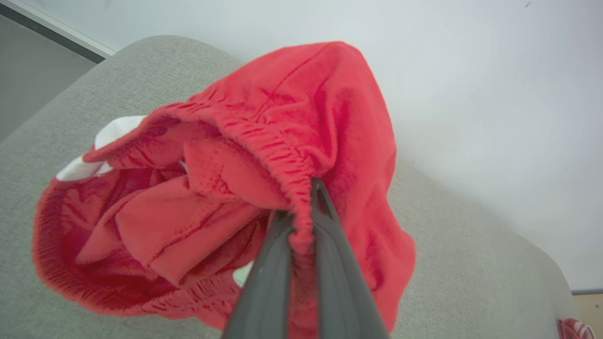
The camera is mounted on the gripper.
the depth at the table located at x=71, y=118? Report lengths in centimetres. 20.9 cm.
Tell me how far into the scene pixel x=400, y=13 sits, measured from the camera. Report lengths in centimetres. 33.5 cm.
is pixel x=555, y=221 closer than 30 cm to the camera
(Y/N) N.
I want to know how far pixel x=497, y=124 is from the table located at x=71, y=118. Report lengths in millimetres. 673 mm.
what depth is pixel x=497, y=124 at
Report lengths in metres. 0.452 m.
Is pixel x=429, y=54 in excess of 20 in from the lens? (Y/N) N.
